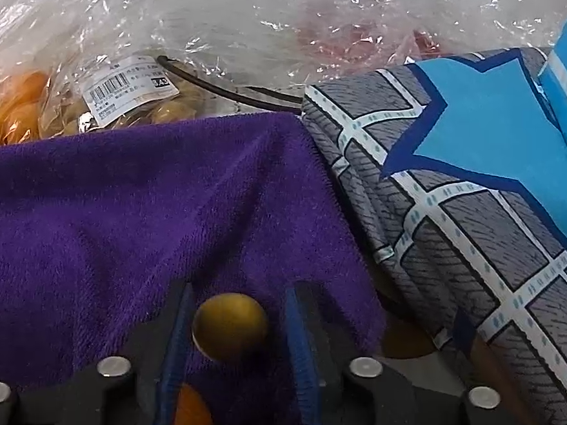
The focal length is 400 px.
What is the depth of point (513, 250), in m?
0.103
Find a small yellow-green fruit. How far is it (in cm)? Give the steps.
Location: (229, 326)
Endpoints: (214, 296), (243, 354)
Size in pixels = √((243 − 214)² + (354 − 296)²) = 65 px
Physical size ≈ 2.1 cm
Depth = focal length × physical size / size in pixels = 400 × 2.1 / 65 = 12.9 cm
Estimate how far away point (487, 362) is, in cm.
9.6
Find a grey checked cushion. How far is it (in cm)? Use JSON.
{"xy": [554, 333], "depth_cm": 8.1}
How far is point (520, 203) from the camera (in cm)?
12.5
